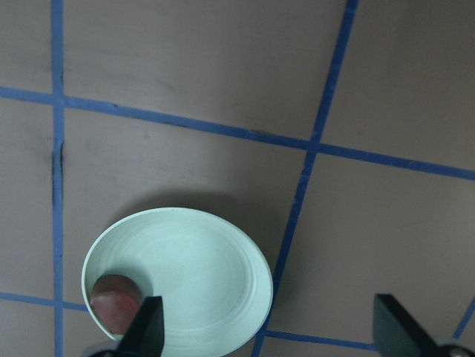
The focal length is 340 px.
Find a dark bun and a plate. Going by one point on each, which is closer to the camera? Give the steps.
Dark bun: pixel (115, 297), depth ≈ 34.6 cm
Plate: pixel (192, 275), depth ≈ 38.2 cm
Depths: 34.6 < 38.2
Closer to the camera: dark bun
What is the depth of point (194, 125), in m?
0.323
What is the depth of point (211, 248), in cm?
36.9
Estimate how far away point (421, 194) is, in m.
0.352
